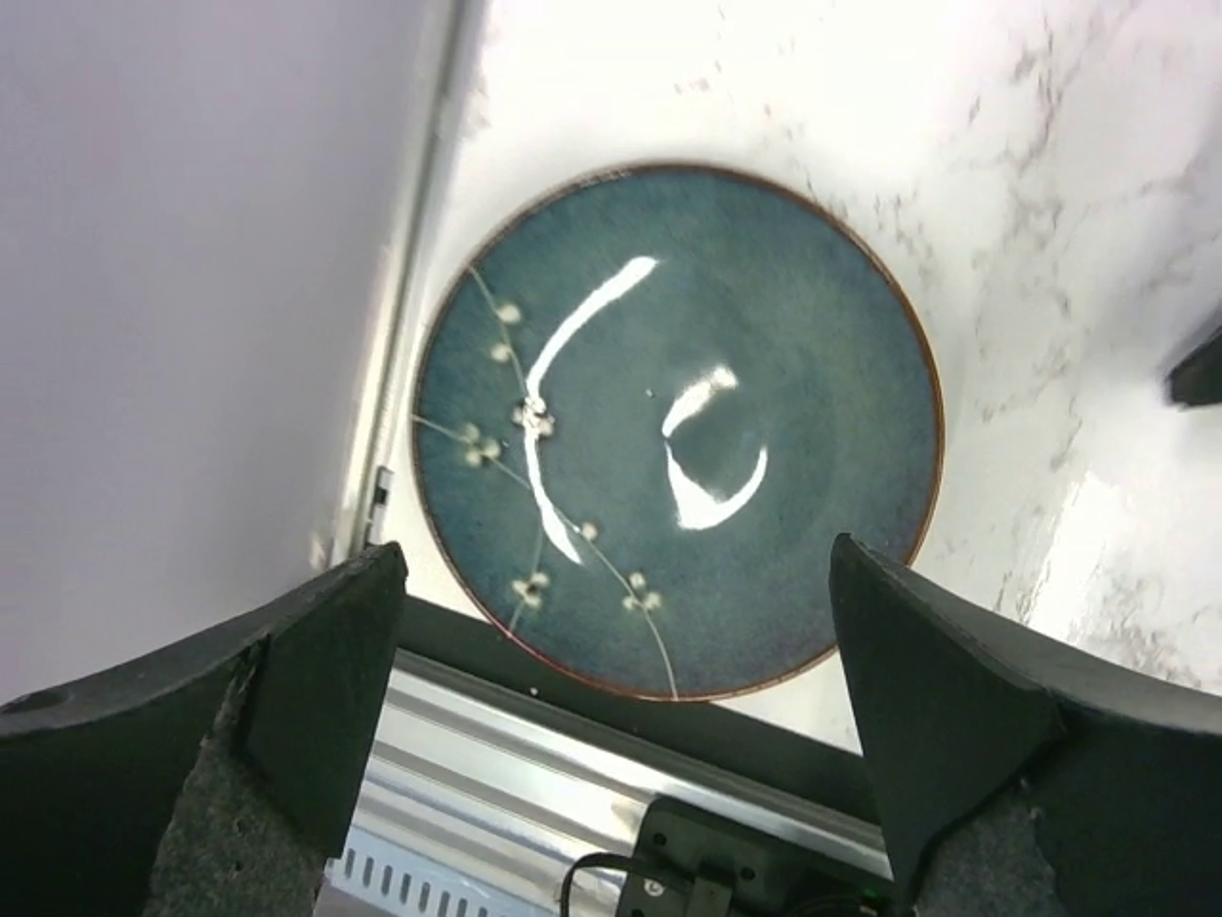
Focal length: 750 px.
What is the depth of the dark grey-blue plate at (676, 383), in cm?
29.9
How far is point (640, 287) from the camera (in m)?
0.305
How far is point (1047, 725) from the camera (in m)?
0.071
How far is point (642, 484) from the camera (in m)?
0.317
